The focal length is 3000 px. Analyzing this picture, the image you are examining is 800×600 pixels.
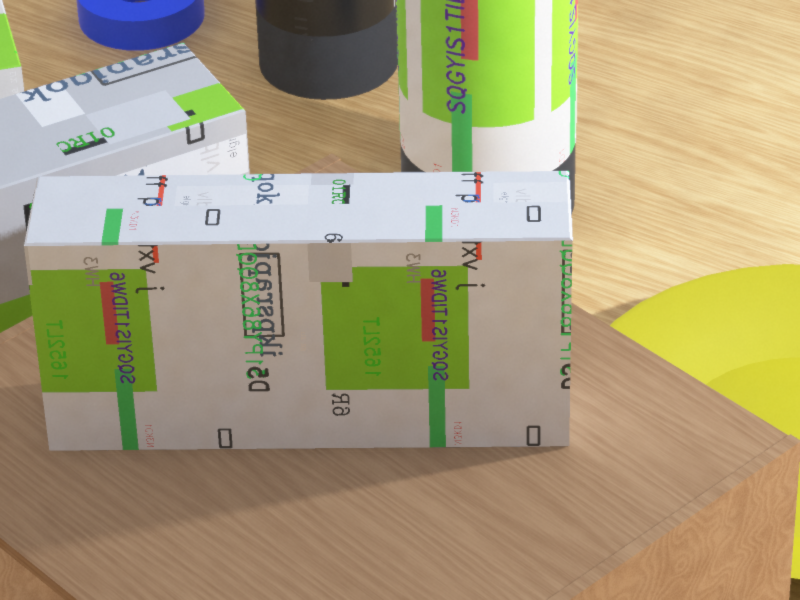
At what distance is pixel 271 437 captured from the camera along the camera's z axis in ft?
3.491

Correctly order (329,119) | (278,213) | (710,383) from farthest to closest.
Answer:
1. (329,119)
2. (710,383)
3. (278,213)

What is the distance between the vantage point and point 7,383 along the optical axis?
110.1 cm

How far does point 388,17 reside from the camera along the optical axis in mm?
1596

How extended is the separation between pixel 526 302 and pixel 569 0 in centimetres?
43.2

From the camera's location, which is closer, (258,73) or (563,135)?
(563,135)

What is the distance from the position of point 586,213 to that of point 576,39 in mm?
102

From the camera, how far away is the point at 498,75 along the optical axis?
4.690 ft

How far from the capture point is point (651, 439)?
1.068 meters

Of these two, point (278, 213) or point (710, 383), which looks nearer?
point (278, 213)

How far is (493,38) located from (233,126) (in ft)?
0.679

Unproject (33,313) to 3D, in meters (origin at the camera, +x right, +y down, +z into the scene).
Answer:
(-0.126, 0.005, 1.031)

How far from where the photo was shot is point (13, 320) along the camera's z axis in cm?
125.0

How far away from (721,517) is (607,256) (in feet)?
1.476

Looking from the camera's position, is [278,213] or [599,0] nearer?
[278,213]

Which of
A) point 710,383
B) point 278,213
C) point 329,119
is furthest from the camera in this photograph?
point 329,119

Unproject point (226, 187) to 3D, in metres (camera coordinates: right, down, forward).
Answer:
(-0.060, -0.039, 1.036)

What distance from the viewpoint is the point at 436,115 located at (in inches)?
57.21

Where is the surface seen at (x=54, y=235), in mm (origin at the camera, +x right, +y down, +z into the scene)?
(-117, -22, 1017)

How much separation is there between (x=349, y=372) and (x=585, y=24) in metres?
0.648

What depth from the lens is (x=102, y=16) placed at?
1.639 m

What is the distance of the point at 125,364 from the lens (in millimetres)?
1045

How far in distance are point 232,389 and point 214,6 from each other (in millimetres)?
661
